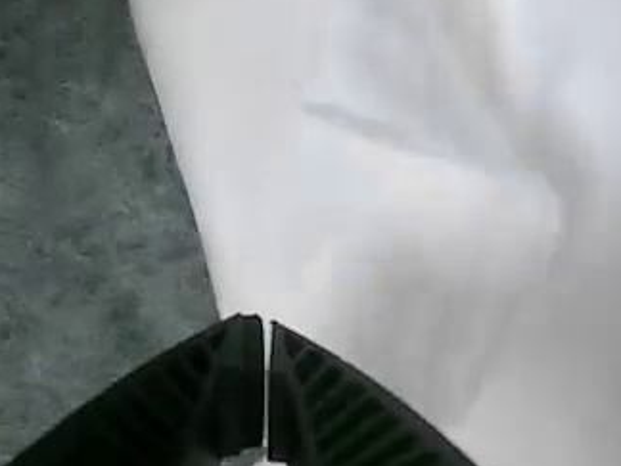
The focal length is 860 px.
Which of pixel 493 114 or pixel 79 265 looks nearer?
pixel 493 114

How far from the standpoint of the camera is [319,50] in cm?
15.9

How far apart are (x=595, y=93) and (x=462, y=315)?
0.054 m

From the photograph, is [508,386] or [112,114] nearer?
[112,114]

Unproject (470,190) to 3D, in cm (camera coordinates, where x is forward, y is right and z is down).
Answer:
(17.0, 3.2, -0.8)

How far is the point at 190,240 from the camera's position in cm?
18.2

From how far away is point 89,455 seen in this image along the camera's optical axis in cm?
10.0

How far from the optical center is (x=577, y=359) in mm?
192

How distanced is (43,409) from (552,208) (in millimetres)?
126

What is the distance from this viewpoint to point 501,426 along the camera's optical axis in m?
0.202

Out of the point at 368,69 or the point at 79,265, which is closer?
the point at 368,69

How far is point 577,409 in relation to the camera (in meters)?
0.199

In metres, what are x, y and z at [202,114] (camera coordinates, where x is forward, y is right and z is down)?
(0.167, -0.021, -0.023)

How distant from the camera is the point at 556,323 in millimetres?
187

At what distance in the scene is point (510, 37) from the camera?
0.158m

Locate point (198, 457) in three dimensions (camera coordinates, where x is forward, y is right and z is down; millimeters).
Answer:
(108, -14, 28)

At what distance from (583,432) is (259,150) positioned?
0.102m

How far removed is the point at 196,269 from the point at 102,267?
0.020 m

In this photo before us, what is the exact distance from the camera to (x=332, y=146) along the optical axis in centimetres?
16.7

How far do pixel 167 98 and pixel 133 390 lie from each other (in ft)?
0.232
